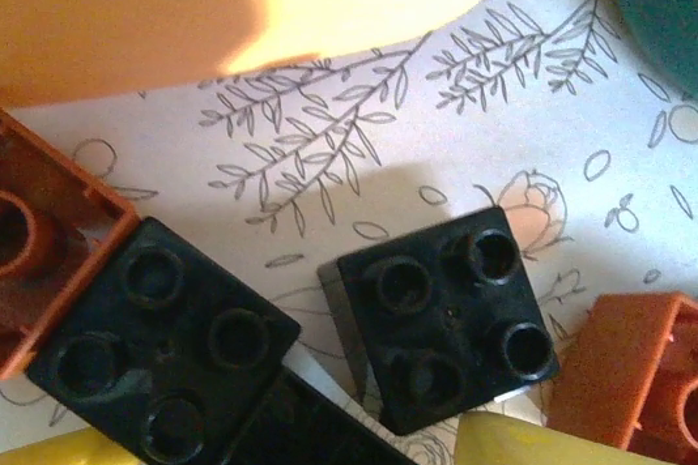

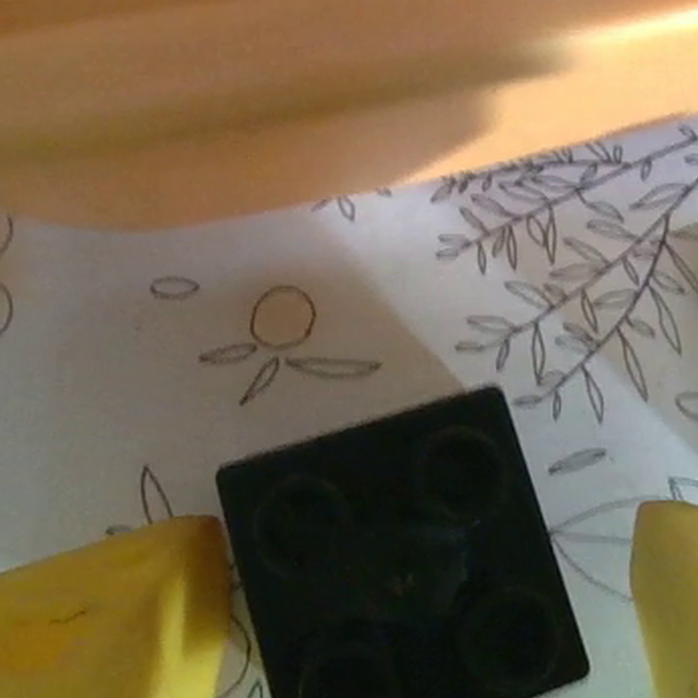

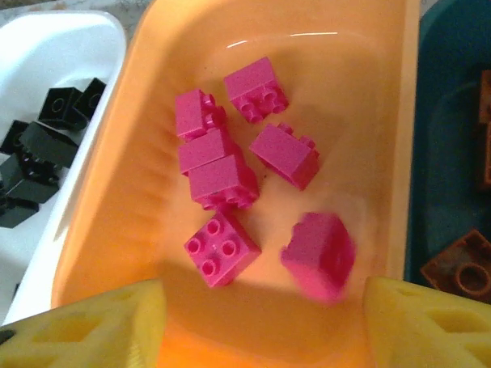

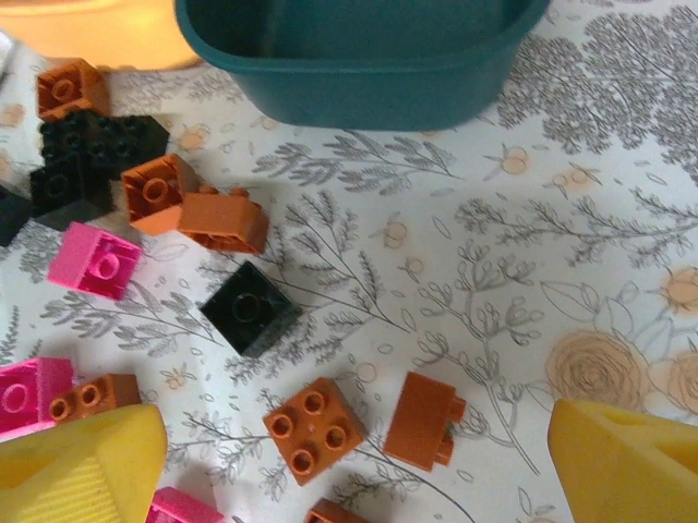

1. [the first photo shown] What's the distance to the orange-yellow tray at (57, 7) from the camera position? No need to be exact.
6 cm
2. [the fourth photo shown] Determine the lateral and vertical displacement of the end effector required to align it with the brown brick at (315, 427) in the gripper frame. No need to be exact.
2 cm to the left and 6 cm down
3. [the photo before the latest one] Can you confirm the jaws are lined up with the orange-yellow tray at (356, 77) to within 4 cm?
No
